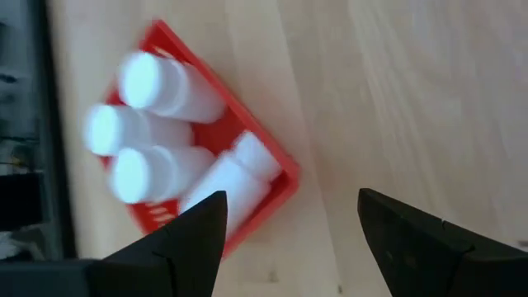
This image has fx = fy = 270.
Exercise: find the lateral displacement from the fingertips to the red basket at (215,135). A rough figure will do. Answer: 5 centimetres left
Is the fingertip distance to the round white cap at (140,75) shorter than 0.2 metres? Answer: Yes
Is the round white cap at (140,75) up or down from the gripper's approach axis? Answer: Up
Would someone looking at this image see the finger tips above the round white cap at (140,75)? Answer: No
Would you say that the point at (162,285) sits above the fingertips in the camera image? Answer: No
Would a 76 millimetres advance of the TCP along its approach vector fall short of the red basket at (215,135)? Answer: Yes
